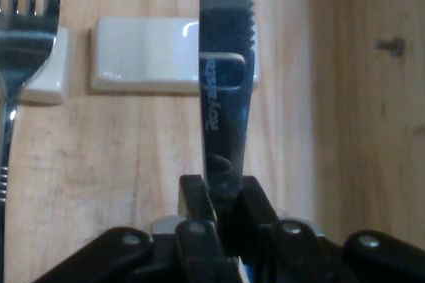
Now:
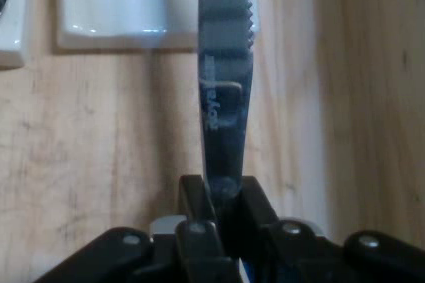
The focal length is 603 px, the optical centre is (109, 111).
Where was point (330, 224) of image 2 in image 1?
hidden
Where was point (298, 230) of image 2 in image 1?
on the gripper
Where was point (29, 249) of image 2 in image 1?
[62, 256]
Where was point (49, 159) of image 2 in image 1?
[81, 182]
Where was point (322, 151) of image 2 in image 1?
[313, 185]
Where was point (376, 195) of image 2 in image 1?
[358, 224]
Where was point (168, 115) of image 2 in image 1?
[182, 149]
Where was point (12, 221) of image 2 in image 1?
[48, 232]
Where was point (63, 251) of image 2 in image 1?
hidden
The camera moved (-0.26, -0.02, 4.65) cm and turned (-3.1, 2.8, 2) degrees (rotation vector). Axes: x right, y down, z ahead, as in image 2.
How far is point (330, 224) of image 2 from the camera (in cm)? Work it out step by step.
In image 1: hidden, so can't triangulate
Depth ~ 22.9 cm
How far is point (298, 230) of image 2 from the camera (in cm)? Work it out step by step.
In image 1: it moves with the camera, so can't triangulate
Depth ~ 14.0 cm
